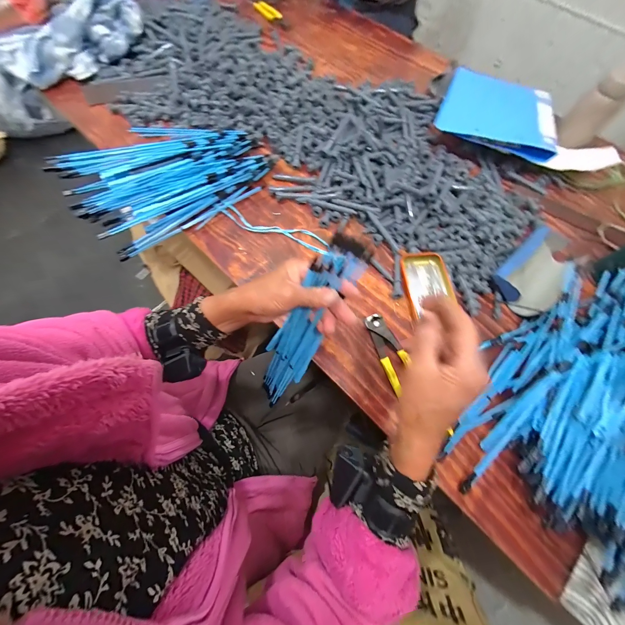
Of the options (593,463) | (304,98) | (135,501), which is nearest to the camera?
(135,501)

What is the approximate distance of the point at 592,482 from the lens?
32.5 cm

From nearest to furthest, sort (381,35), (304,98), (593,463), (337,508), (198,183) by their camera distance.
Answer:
(337,508) → (593,463) → (198,183) → (304,98) → (381,35)

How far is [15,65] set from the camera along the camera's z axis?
71.8 cm

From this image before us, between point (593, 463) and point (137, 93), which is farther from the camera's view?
point (137, 93)

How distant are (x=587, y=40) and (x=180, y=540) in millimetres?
2279

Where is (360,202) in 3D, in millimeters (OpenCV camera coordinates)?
(95, -220, 533)

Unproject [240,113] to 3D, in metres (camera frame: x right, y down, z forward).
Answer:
(-0.171, -0.471, 0.631)

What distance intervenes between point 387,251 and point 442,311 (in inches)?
10.97

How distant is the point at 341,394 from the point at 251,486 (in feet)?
0.893

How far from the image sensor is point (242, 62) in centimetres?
67.1

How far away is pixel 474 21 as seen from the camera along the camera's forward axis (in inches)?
55.98

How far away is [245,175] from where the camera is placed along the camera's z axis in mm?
552

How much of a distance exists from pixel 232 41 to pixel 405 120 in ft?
1.665

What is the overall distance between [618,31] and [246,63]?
5.717 feet

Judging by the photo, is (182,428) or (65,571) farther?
(182,428)

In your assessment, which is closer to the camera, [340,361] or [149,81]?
[340,361]

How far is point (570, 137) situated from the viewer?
0.653m

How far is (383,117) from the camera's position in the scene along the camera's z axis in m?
0.646

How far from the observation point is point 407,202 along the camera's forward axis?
0.531m

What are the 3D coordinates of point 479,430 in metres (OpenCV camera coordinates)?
(0.253, 0.178, 0.404)

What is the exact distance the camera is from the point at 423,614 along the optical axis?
0.448 m

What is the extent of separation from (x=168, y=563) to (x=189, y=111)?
2.724 feet
